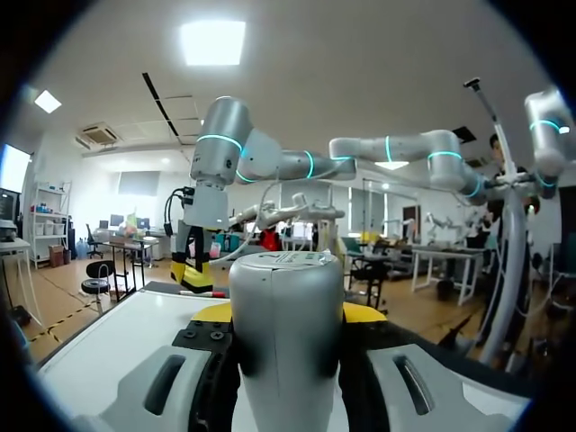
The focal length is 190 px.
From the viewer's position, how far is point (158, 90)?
5.000ft

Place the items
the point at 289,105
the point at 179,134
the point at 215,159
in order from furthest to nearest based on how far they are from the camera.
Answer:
the point at 179,134, the point at 289,105, the point at 215,159

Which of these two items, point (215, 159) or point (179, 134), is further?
point (179, 134)

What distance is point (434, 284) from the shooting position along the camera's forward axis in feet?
8.93

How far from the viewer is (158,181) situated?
399.8 cm

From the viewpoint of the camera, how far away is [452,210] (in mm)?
2825

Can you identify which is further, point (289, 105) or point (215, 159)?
point (289, 105)

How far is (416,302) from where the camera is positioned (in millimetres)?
2183

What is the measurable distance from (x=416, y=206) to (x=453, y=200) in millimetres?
1604

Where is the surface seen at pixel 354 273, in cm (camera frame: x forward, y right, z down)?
(240.1, 82.5, 67.6)

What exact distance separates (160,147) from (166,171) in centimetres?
115.1

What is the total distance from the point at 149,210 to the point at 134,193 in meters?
0.70

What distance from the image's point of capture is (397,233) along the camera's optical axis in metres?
4.70

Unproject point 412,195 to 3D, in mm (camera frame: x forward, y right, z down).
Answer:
(4554, 3367, -757)

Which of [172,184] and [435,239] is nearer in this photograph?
[435,239]

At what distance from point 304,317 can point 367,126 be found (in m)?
3.21

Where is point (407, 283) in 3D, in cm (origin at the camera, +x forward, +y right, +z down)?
(318.4, 229.8, 122.8)

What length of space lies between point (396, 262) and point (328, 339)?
15.540ft

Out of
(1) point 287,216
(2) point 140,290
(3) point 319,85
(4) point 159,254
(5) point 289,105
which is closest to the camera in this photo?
(2) point 140,290

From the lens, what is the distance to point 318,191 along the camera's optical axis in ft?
17.00

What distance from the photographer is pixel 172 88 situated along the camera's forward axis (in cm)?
158.0

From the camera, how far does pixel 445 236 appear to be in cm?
292.8

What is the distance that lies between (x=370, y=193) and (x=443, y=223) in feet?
6.83
